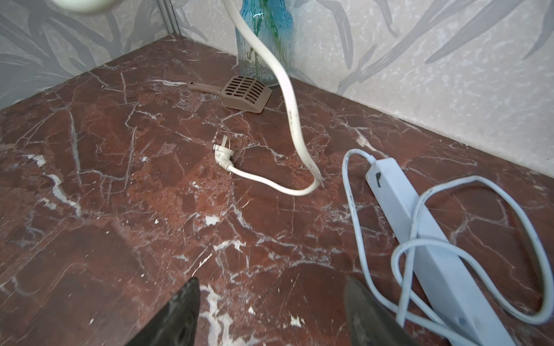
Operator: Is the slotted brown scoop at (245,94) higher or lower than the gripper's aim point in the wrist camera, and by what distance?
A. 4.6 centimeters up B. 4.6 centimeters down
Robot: A
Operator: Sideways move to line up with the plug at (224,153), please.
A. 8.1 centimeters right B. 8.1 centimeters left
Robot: B
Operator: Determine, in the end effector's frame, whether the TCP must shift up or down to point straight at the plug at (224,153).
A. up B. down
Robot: B
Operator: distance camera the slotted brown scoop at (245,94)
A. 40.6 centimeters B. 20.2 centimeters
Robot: A
